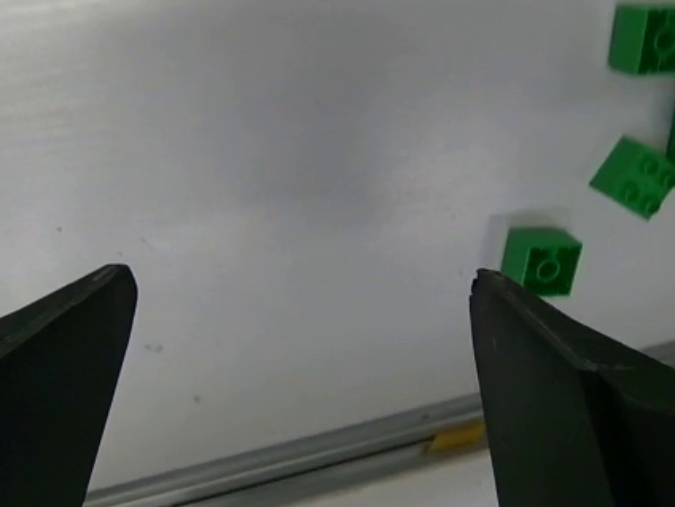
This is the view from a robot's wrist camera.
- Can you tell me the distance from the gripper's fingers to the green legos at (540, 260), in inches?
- Something like 8.4in.
